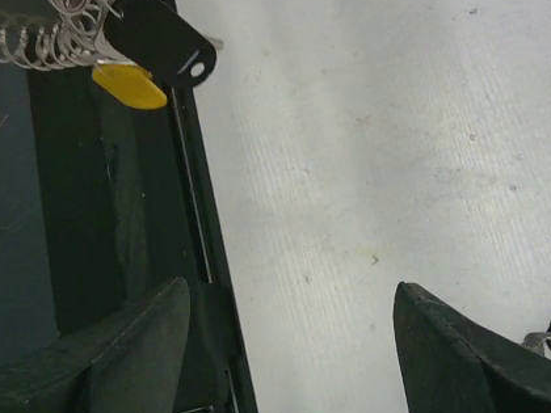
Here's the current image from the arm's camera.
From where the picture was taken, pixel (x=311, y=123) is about 15.3 inches away.
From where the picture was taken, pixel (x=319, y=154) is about 15.0 inches away.
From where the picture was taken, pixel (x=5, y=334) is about 17.3 inches away.
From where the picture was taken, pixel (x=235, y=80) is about 16.5 inches away.
